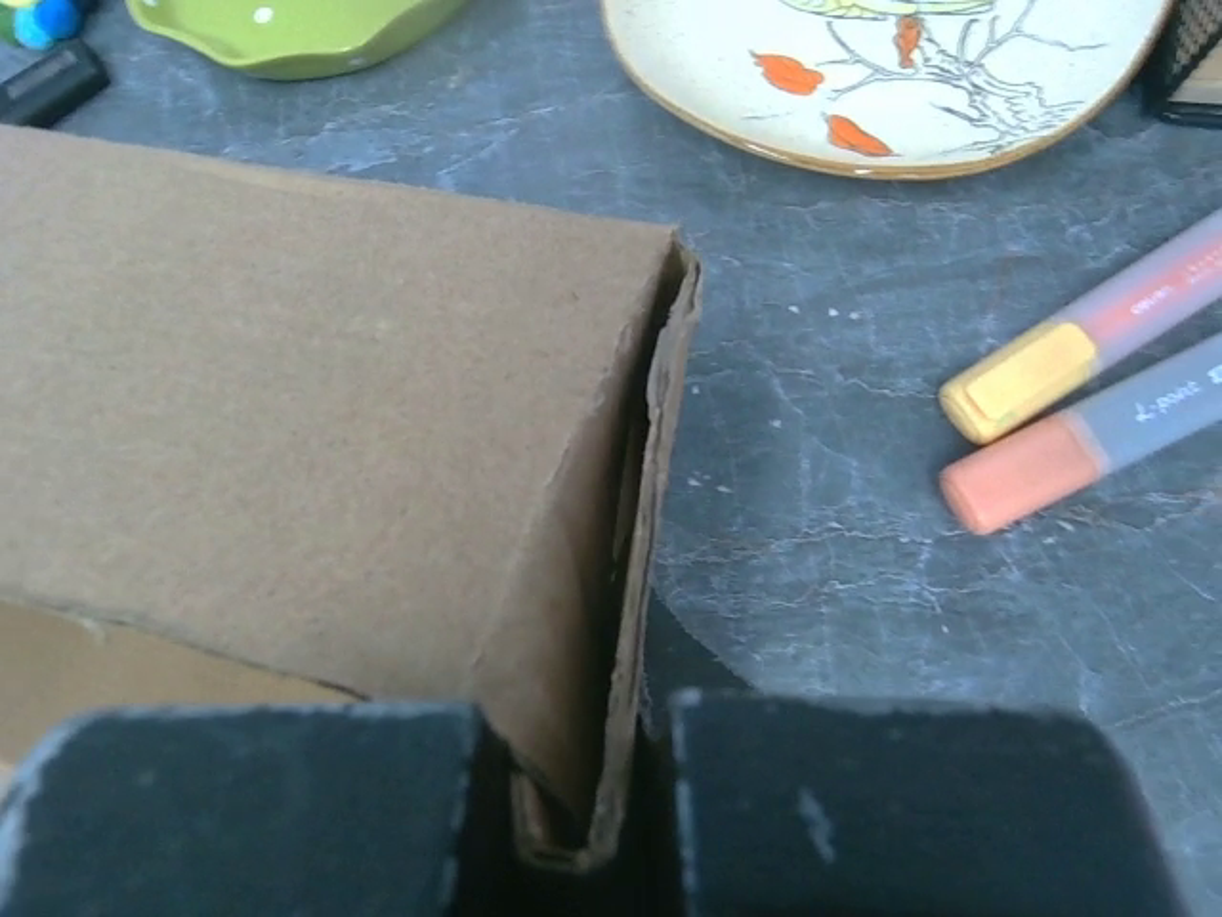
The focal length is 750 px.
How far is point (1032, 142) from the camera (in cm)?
23.5
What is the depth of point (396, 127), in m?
0.30
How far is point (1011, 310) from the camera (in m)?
0.25
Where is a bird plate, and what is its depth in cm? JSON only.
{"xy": [846, 86], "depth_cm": 26.5}
